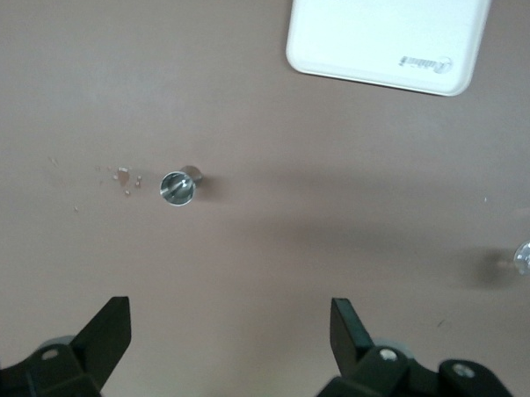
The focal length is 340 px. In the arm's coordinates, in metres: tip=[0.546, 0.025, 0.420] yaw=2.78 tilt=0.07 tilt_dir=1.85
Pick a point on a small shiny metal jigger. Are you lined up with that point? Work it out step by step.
Small shiny metal jigger: at (179, 185)
Where the gripper would land: (235, 191)
Gap right in the image ≈ -0.076 m
Gap up in the image ≈ 0.027 m
Image right, in the arm's axes = (cos(yaw), sin(yaw)) = (cos(2.78), sin(2.78)) = (-0.935, 0.354)
Image up, in the arm's axes = (-sin(yaw), cos(yaw)) = (-0.354, -0.935)
Move = gap right * image right + gap up * image up = -0.076 * (-0.935, 0.354) + 0.027 * (-0.354, -0.935) = (0.062, -0.052) m
Target = tip + move = (0.546, 0.025) + (0.062, -0.052) = (0.608, -0.027) m
Distance to move = sqrt(0.062^2 + (-0.052)^2) = 0.081 m
Lined up (within 0.02 m)? 0.081 >= 0.02, so no
